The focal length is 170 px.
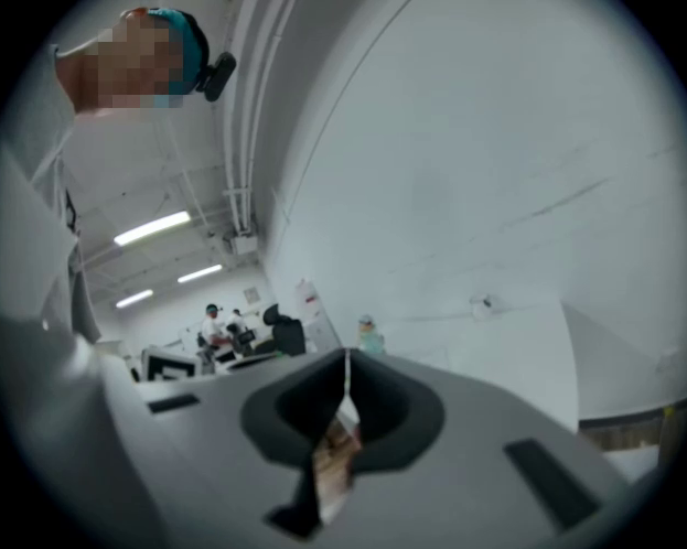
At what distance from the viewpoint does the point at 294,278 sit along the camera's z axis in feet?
7.458

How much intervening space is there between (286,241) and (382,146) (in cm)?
167.6

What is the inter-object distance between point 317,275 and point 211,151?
2010 mm

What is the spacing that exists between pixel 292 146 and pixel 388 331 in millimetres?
1545

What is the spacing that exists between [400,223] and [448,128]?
40.0 centimetres

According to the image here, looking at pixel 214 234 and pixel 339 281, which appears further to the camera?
pixel 214 234

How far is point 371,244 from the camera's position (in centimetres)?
86.9

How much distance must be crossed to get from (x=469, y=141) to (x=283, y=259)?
7.903ft

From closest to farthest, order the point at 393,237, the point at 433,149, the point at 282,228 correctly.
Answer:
the point at 433,149, the point at 393,237, the point at 282,228

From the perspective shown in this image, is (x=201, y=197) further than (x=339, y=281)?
Yes

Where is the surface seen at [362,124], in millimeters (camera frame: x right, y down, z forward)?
(80, -663, 579)

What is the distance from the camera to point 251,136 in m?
0.996

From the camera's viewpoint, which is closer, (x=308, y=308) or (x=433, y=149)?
(x=433, y=149)

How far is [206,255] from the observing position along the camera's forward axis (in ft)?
11.727

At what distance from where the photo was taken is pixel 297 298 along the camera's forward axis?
1697mm

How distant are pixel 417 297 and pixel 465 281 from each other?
10.01 inches

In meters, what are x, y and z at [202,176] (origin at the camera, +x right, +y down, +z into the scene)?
(-1.929, -1.311, 1.668)

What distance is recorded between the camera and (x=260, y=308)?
4980 millimetres

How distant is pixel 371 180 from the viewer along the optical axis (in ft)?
2.280

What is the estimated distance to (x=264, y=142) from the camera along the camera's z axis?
1517 mm

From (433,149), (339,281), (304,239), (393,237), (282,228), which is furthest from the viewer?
(282,228)

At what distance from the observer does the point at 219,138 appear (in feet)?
4.292

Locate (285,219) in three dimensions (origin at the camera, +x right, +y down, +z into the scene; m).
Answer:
(-0.662, -0.614, 1.778)
